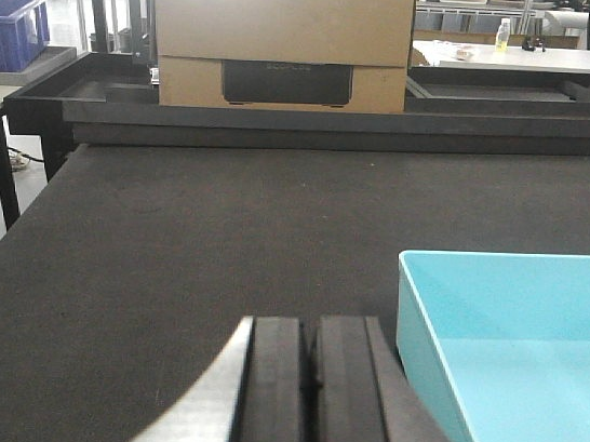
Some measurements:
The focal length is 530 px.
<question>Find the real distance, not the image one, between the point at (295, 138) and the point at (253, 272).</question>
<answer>around 0.429 meters</answer>
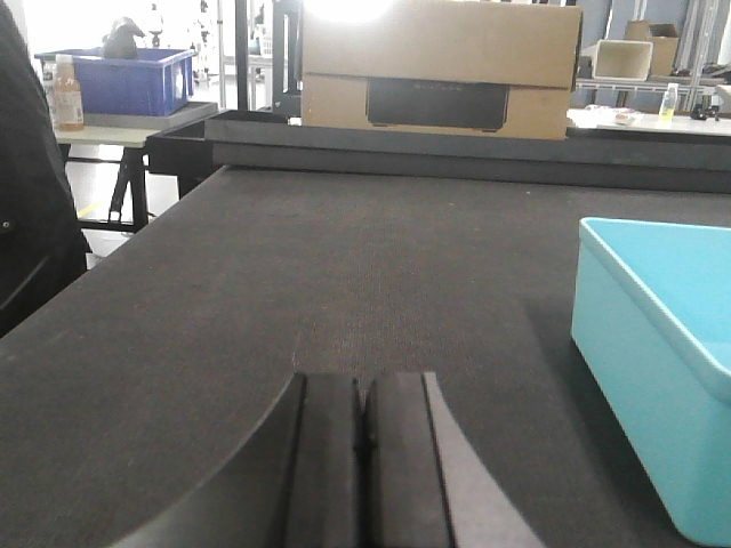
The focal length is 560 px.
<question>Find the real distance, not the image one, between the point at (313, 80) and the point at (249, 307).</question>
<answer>around 0.565 meters</answer>
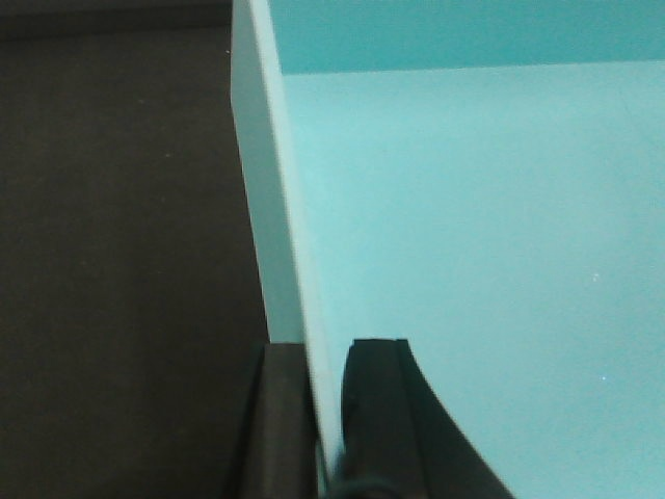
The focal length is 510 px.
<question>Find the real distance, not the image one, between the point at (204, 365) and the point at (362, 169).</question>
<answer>around 0.336 meters</answer>
